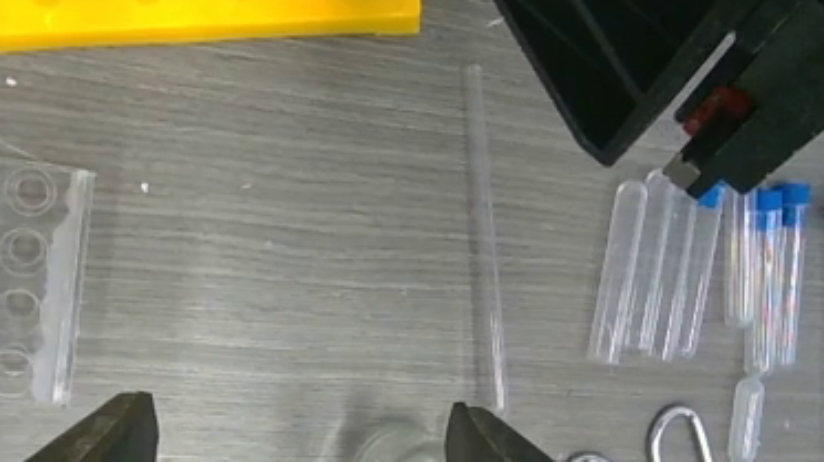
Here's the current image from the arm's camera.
Which way does the blue-capped test tube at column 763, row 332 travel if it's shoved outward, away from the photo's middle, left or right? Answer: right
From which side should air be blown at the blue-capped test tube to move it away from the photo's middle, right or left? Answer: left
